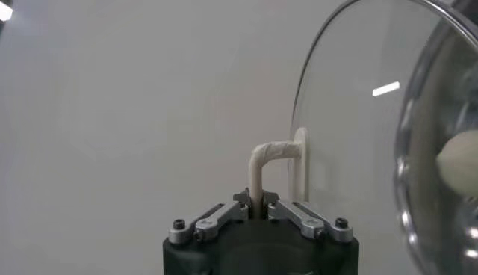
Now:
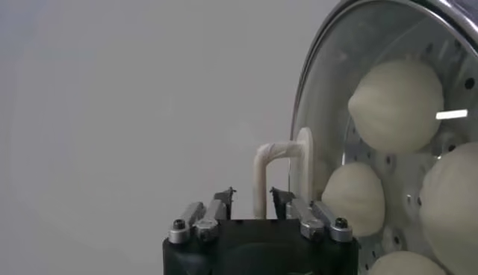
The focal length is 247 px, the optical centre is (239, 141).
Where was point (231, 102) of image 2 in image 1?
[326, 100]
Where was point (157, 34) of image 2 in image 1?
[268, 40]
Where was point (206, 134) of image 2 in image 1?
[301, 125]
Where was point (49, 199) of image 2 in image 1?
[169, 160]
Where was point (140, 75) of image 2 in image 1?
[250, 71]
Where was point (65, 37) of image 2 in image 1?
[199, 39]
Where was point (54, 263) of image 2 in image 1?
[164, 212]
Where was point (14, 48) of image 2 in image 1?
[165, 45]
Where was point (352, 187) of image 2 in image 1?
[473, 150]
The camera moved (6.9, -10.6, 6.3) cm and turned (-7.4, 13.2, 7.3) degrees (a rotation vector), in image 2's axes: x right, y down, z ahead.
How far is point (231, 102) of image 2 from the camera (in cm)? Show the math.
Same point in image 1: (326, 100)
Lens distortion: small
With the camera's turn undone = (326, 100) rotated by (7.4, -13.2, -7.3) degrees = (260, 62)
Disparity in y = 62 − 102 = -40 px
Pixels from centre = 62 − 141 = -79 px
Depth = (focal length × move down − pixels from centre × move ahead) ÷ disparity = (247 × (-10.6) − (-79) × 6.3) ÷ (-40) = (-2618.2 − (-497.7)) ÷ (-40) = -2120.5 ÷ (-40) = 53.0 cm
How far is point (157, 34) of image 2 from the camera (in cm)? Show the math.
Same point in image 1: (268, 40)
Lens distortion: small
With the camera's turn undone = (268, 40) rotated by (7.4, -13.2, -7.3) degrees = (195, 0)
Disparity in x = 195 − 157 = 38 px
Pixels from centre = 195 − 239 = -44 px
Depth = (focal length × move right − pixels from centre × move ahead) ÷ disparity = (247 × 6.9 − (-44) × 6.3) ÷ 38 = (1704.3 − (-277.2)) ÷ 38 = 1981.5 ÷ 38 = 52.1 cm
